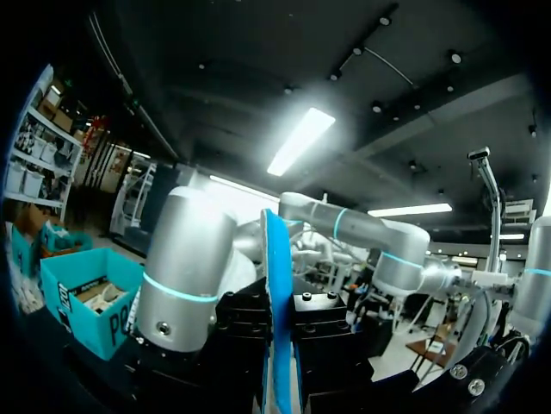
Depth reading at the spot at pixel (142,123)? Use meters.
The distance from the camera to the spot at pixel (142,123) is 2.79 metres.
Depth reading at the spot at pixel (197,181)? Use meters.
The distance from the camera to the spot at pixel (197,181) is 4.25 metres.
Depth reading at the spot at pixel (213,186)? Use meters.
The distance from the camera to the spot at pixel (213,186) is 4.32 metres.
Depth reading at the spot at pixel (390,210)? Use meters.
The distance from the camera to the spot at pixel (390,210) is 3.51 metres.
Depth reading at the spot at pixel (395,101)? Use meters.
The distance from the camera to the spot at pixel (395,101) is 1.43 metres.
Depth reading at the spot at pixel (324,142)? Use meters.
The distance from the camera to the spot at pixel (324,142) is 2.64 metres.
How far off is the spot at pixel (248,198) from whoever took this picture? Use meters.
The distance from the camera to the spot at pixel (248,198) is 4.45 metres.
Estimate the distance that separates the spot at pixel (390,210) and the spot at pixel (324,142). Use meters.
The real-world distance between the spot at pixel (390,210) and the spot at pixel (324,142) is approximately 2.21 metres.
